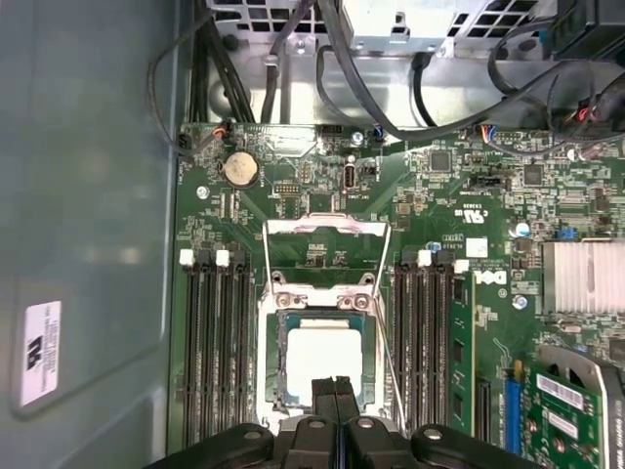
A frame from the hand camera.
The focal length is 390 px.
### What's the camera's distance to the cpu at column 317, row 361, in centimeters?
22.3 centimeters.

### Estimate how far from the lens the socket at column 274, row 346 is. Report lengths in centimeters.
23.0 centimeters.

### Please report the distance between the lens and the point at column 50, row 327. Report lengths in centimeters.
12.8 centimeters.

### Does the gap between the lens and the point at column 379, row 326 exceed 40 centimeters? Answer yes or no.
No.

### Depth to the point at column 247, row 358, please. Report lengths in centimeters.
23.0 centimeters.

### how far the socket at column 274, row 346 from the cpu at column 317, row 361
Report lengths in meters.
0.027 meters.

